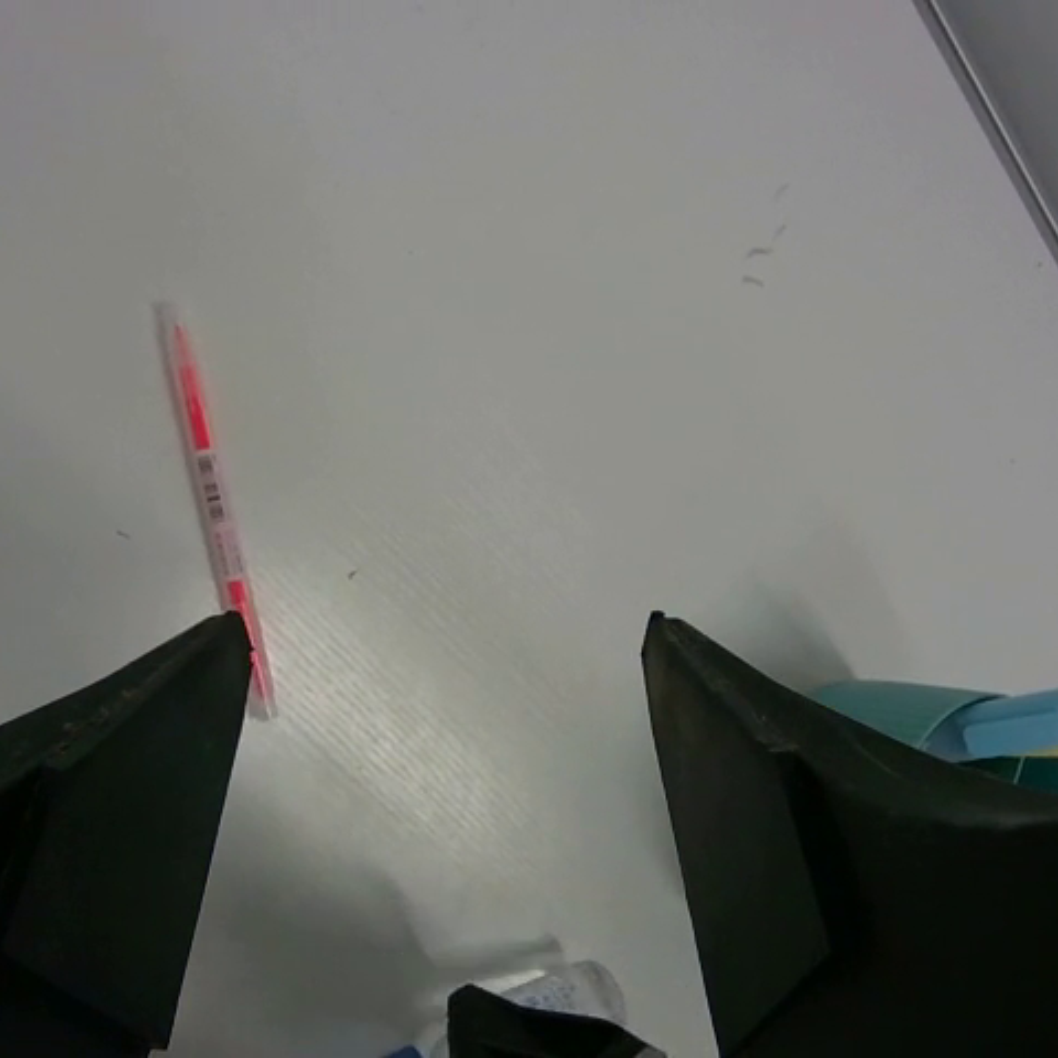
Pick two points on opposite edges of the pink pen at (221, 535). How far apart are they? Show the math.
Real size ≈ 15.3 cm
Endpoints: (165, 305), (265, 716)
Size in pixels = √((265 − 165)² + (716 − 305)²) = 423 px
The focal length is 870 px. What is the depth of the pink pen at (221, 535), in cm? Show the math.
Depth = focal length × real size / size in pixels = 870 × 15.3 / 423 = 31.5 cm
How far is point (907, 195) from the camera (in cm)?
49.4
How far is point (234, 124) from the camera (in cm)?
32.1
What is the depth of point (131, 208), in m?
0.303
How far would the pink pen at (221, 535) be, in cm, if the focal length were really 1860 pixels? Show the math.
Depth = focal length × real size / size in pixels = 1860 × 15.3 / 423 = 67.3 cm
